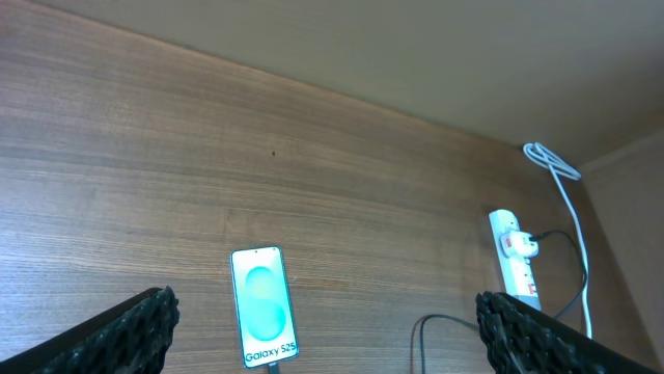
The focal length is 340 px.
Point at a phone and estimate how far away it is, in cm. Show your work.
Position in the image: (266, 323)
Opposite edges: (237, 310), (289, 303)
Apparent size = √((289 − 237)² + (310 − 303)²) = 52 px
Real size ≈ 6.8 cm
Depth = focal length × real size ÷ apparent size = 340 × 6.8 ÷ 52 = 44.5 cm
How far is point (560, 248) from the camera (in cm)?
76.2
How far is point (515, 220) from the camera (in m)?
0.695
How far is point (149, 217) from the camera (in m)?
0.431
